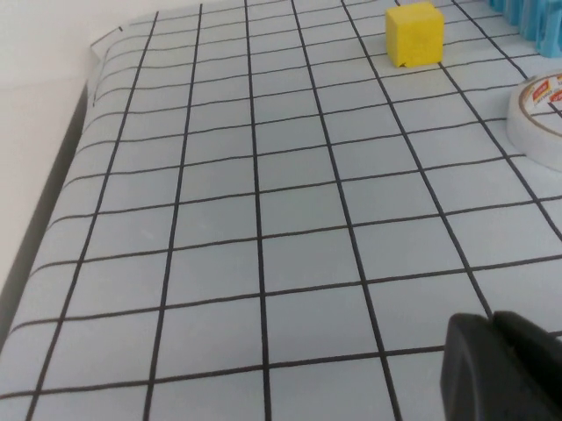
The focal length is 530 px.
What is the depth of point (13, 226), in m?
0.430
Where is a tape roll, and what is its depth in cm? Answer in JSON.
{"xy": [533, 123], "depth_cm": 30.8}
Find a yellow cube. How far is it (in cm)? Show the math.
Location: (414, 25)
Opposite edges: (387, 35), (444, 33)
Apparent span = √((444 − 387)² + (35 − 33)²) = 57 px
Actual span ≈ 4.3 cm
Distance from the camera = focal length × actual span / apparent span = 530 × 4.3 / 57 = 40.0 cm
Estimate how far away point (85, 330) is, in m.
0.255
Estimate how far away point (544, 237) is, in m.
0.265
